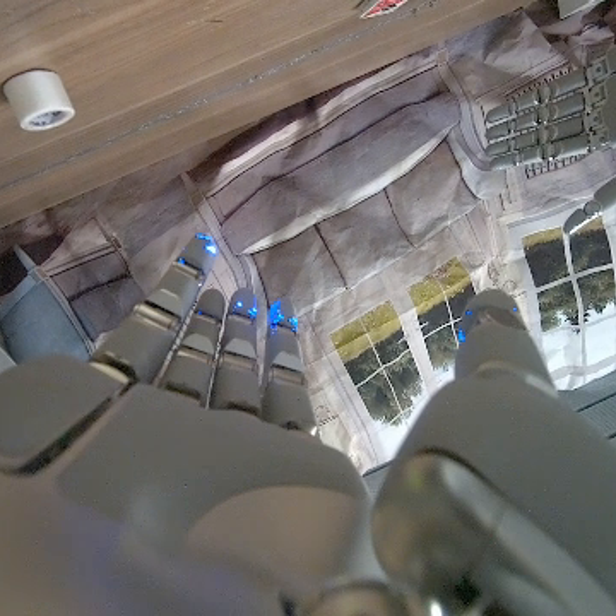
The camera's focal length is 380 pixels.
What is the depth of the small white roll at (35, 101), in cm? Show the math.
Physical size ~ 4.0 cm
Endpoints: (14, 112), (64, 87)
Apparent size = sqrt((64 - 14)**2 + (112 - 87)**2) = 56 px
Distance from the camera = focal length * physical size / apparent size = 380 * 4.0 / 56 = 27.1 cm
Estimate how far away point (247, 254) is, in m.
0.82
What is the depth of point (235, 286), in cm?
81.7
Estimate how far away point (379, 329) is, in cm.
83.1
